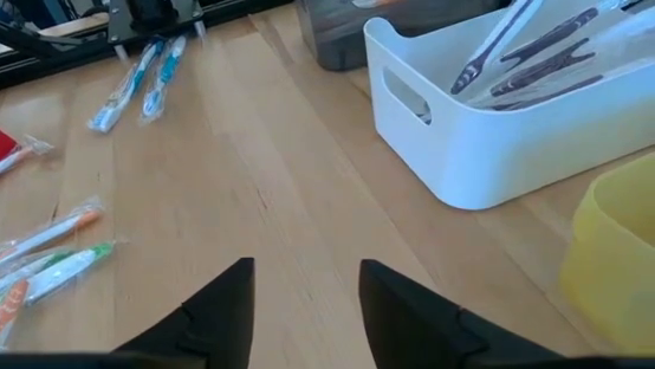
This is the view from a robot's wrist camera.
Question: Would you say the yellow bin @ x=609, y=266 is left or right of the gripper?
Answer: right

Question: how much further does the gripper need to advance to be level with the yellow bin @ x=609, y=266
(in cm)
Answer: 4.8

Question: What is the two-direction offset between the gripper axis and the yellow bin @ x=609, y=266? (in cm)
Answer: right 13.2; down 2.3

